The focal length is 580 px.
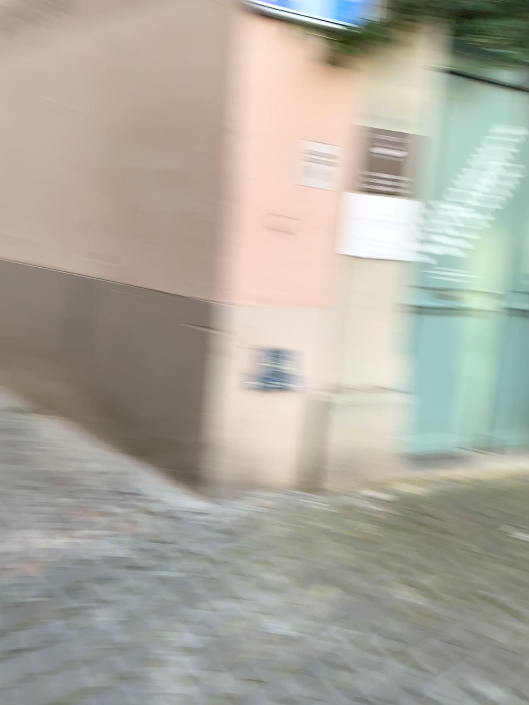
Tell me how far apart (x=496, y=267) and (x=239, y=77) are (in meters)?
1.62

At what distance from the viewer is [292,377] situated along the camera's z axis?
276 centimetres

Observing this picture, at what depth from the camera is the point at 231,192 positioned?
8.59ft

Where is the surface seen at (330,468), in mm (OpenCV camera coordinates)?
(325, 597, 2828)

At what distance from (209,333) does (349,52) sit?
4.44 ft

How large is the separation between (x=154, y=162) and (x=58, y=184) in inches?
27.2

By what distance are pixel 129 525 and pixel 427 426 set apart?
5.16 feet

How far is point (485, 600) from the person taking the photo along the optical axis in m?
2.09

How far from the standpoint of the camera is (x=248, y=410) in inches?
110

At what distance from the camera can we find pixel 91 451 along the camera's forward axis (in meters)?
2.94

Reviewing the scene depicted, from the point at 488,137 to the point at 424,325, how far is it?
101cm

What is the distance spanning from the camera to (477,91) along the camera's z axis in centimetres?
302

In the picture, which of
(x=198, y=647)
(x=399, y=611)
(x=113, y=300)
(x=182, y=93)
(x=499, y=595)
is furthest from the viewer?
(x=113, y=300)

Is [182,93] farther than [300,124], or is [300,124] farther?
[300,124]

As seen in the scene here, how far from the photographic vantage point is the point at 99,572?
6.83 feet

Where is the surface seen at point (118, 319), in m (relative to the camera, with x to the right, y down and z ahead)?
(-0.67, -0.12, 2.70)

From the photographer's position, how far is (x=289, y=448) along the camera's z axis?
9.14 ft

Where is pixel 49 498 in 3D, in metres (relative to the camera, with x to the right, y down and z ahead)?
(-0.93, 0.67, 2.56)

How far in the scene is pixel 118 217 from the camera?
264cm

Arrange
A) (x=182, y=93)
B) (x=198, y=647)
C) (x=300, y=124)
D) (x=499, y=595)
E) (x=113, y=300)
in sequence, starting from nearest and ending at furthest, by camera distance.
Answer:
(x=198, y=647), (x=499, y=595), (x=182, y=93), (x=300, y=124), (x=113, y=300)

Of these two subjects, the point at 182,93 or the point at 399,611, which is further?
the point at 182,93

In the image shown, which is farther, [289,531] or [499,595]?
[289,531]

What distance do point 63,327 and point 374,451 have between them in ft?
5.46
